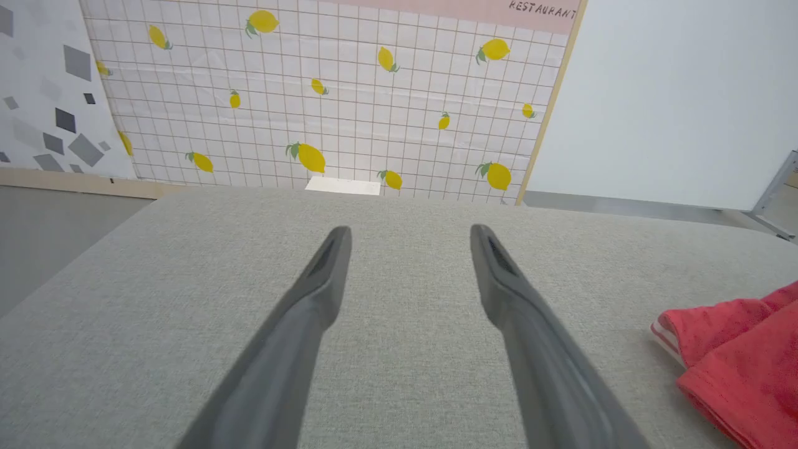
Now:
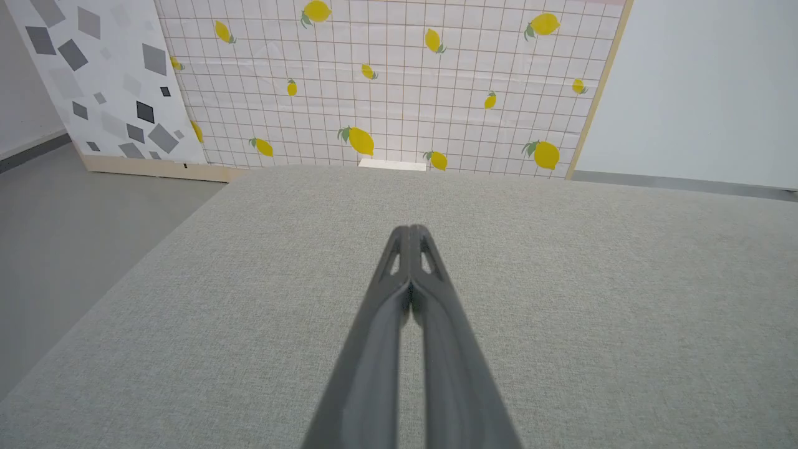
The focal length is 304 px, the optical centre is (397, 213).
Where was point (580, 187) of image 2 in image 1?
[531, 214]
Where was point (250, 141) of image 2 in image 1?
[187, 155]
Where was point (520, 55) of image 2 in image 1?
[473, 78]
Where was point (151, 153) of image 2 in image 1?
[71, 166]
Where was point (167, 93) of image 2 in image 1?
[91, 101]
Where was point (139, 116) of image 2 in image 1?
[59, 124]
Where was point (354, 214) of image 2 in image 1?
[284, 250]
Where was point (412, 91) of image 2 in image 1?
[365, 109]
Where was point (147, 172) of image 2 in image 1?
[67, 187]
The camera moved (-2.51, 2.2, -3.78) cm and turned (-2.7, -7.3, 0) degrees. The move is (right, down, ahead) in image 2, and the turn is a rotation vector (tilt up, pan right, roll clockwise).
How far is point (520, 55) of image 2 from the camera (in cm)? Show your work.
Same point in image 1: (473, 78)
Lens distortion: small
Without the rotation = (473, 78) rotated by (2.7, 7.3, 0) degrees = (518, 54)
Shift in x = 518 − 520 = -2 px, too small to triangulate
Estimated depth ≈ 81.1 cm
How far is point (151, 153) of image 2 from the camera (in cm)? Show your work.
Same point in image 1: (71, 166)
Lens distortion: too large to triangulate
Estimated depth ≈ 111.3 cm
